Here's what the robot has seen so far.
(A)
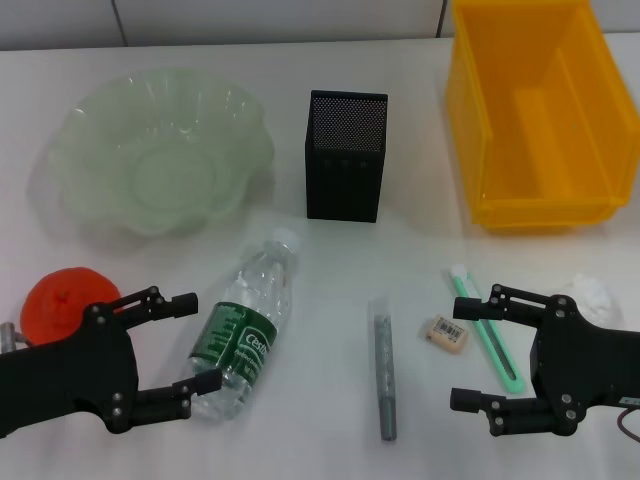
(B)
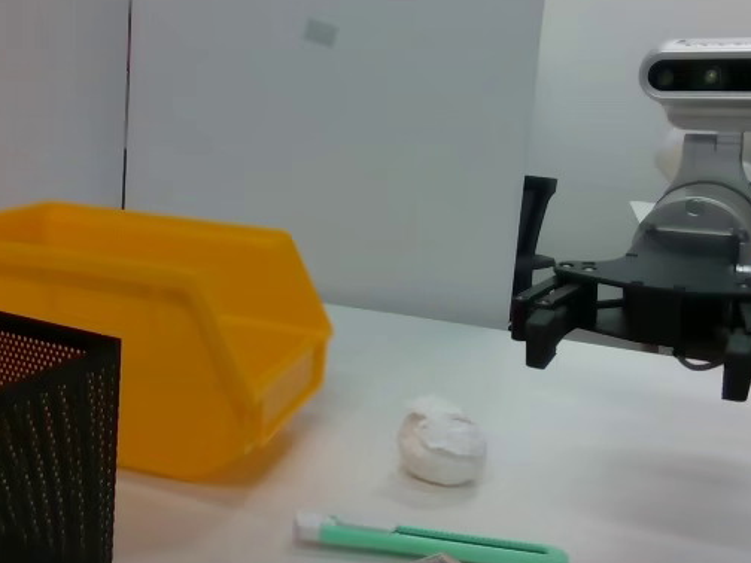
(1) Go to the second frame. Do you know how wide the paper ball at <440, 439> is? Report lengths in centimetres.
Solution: The paper ball at <440, 439> measures 5.0 centimetres across.
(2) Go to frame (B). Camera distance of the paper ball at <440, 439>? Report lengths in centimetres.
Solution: The paper ball at <440, 439> is at a depth of 51.5 centimetres.
